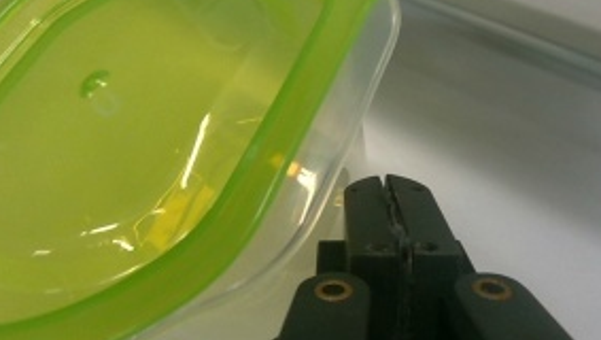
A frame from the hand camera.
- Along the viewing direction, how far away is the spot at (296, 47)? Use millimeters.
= 167
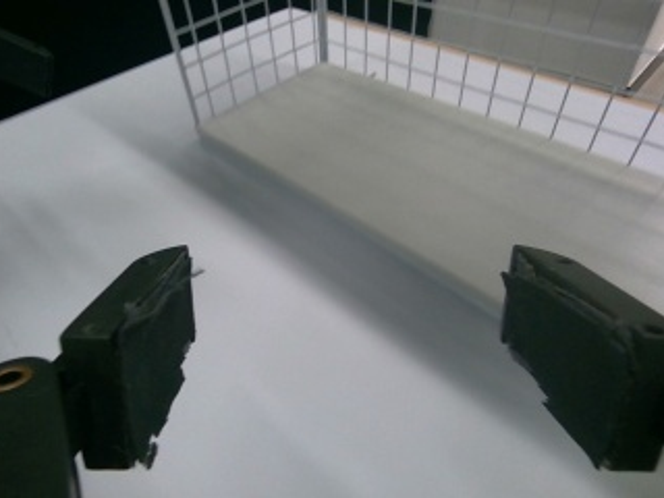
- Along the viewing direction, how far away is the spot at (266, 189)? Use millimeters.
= 331
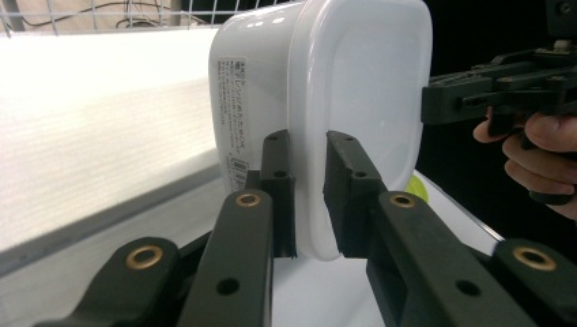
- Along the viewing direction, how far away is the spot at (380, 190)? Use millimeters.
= 82
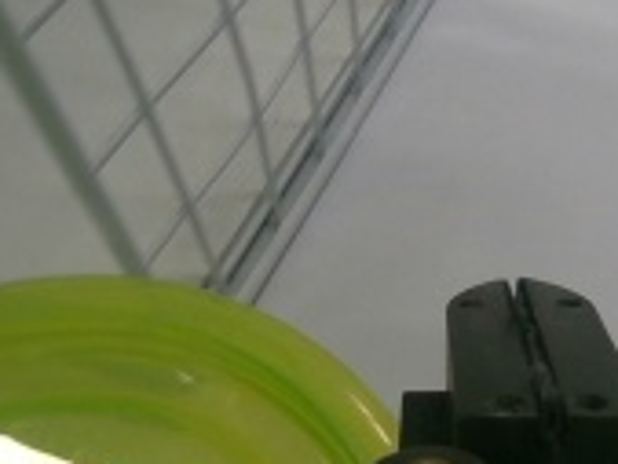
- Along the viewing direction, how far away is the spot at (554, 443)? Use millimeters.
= 75
